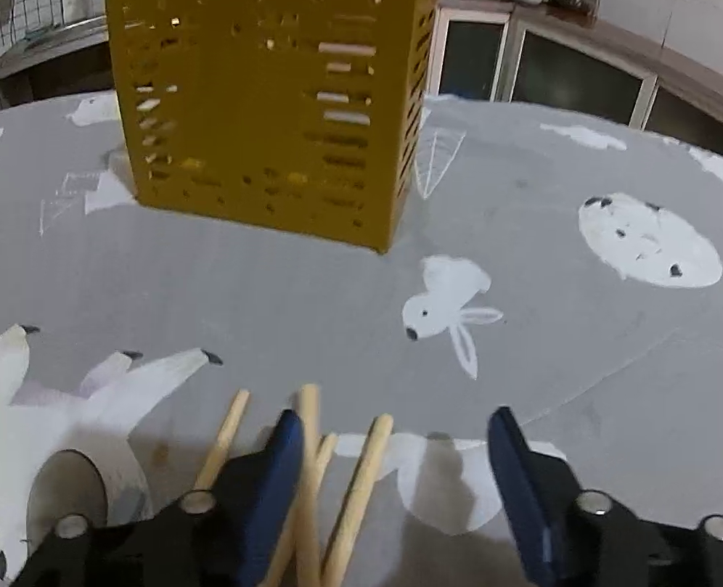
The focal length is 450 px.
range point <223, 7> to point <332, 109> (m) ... 0.066
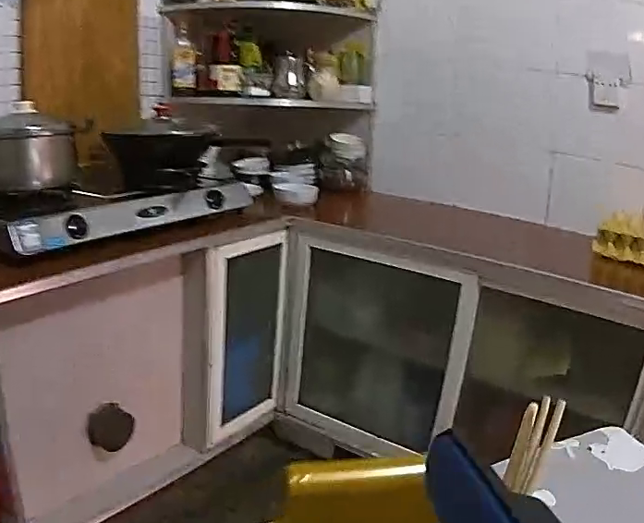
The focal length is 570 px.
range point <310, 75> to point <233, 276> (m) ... 0.813
